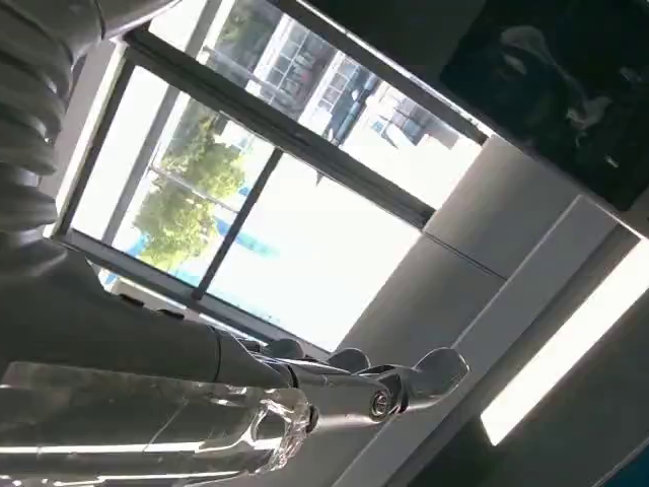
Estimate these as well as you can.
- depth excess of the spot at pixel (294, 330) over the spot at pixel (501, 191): 0.61 meters.
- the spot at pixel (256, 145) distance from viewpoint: 2.44 meters.
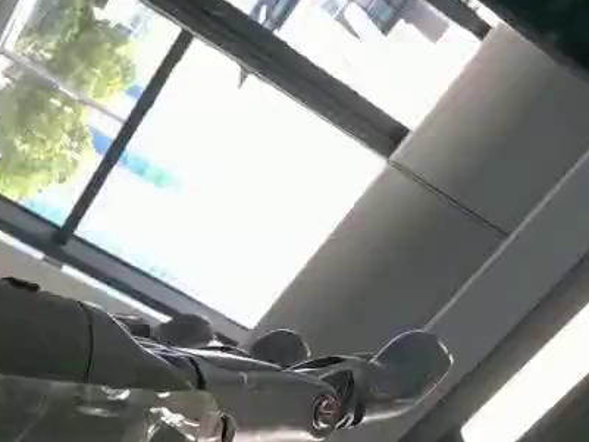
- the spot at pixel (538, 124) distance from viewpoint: 2.18 meters.
